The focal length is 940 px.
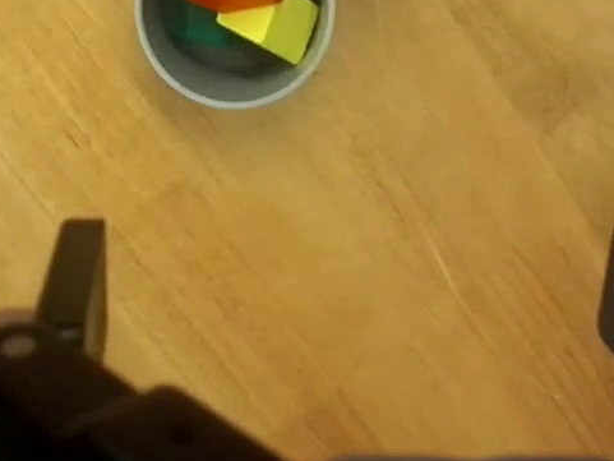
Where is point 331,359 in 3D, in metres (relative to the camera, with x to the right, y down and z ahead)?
(0.011, 0.069, 0.518)

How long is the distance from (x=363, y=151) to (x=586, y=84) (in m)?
0.111

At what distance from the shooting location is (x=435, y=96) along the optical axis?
1.550 feet

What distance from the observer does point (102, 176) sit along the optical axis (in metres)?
0.479

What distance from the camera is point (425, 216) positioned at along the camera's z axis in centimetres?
49.3

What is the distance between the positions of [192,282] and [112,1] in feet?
0.505

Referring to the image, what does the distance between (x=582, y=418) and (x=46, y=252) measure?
299 mm

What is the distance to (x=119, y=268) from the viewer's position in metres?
0.496

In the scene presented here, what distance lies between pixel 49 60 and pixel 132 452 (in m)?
0.400

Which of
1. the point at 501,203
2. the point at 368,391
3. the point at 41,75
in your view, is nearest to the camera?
the point at 41,75

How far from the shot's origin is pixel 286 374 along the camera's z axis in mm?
520

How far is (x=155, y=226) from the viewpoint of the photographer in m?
0.489

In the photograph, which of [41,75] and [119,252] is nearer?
[41,75]

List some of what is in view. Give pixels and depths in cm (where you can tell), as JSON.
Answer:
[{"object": "dark green block", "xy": [199, 26]}, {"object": "yellow block", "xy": [287, 22], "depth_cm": 40.4}]

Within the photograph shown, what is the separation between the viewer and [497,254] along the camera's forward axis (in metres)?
0.502

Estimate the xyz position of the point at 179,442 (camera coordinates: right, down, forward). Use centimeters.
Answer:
(-1.2, 2.0, 9.1)

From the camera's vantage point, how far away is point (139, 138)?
0.473 m

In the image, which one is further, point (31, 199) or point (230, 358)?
point (230, 358)
